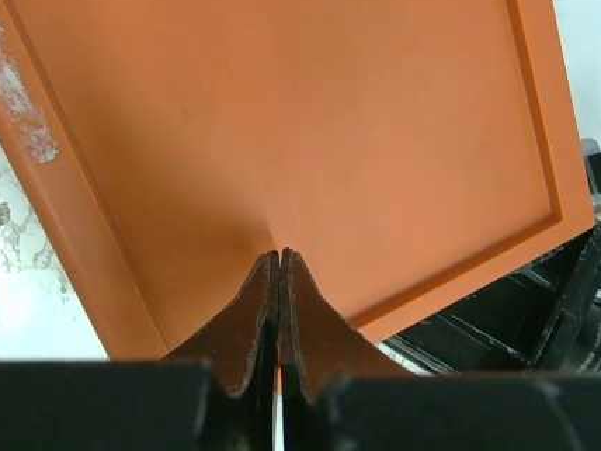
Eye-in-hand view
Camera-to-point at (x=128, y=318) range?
14.5 cm.
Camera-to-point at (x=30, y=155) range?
12.8 cm.
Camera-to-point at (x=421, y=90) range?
16.3 cm.
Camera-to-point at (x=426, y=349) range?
26.1 cm.
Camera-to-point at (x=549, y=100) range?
17.5 cm.
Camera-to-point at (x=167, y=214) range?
14.6 cm.
